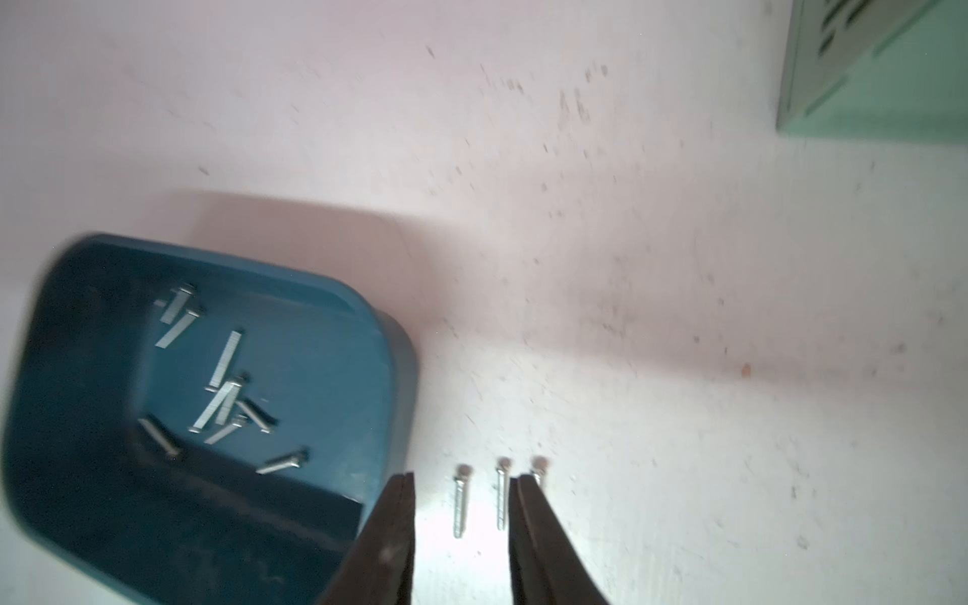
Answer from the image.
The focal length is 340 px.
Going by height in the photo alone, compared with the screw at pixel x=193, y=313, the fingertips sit lower.
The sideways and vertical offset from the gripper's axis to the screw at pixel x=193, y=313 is 20.9 centimeters to the left and 3.3 centimeters down.
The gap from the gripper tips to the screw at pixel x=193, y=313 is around 26.5 centimeters.
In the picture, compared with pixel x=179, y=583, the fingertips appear higher.
